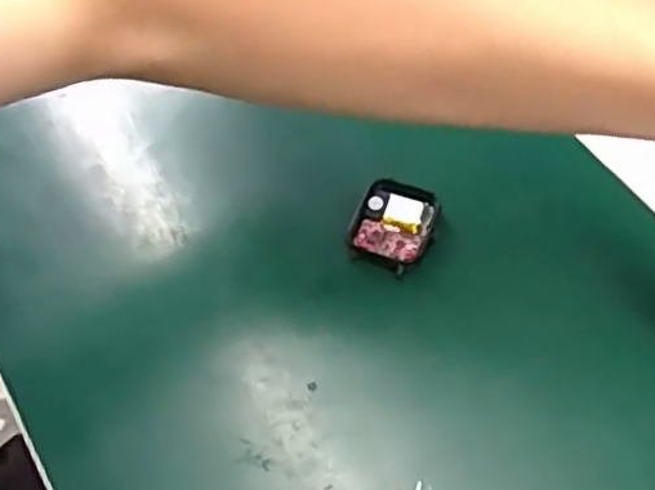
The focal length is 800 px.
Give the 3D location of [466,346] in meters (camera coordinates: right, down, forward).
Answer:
(0.063, 0.045, 0.354)

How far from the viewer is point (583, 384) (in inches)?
13.22

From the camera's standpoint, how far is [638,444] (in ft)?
1.056

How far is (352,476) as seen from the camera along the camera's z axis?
0.331 meters

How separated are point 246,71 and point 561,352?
0.179m

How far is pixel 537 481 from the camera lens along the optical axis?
32.3cm

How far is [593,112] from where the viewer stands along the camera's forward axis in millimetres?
240

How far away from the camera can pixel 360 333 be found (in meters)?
0.364

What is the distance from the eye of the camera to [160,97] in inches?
16.70

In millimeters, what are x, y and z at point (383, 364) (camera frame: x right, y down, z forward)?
(26, 53, 356)

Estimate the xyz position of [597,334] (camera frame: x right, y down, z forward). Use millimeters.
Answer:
(120, 40, 345)

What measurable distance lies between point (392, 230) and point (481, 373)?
0.081 m

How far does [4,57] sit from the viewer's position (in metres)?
0.272

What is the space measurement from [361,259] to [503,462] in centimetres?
11.2

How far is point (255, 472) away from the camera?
1.101 ft

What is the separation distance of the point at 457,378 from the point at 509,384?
2.3cm
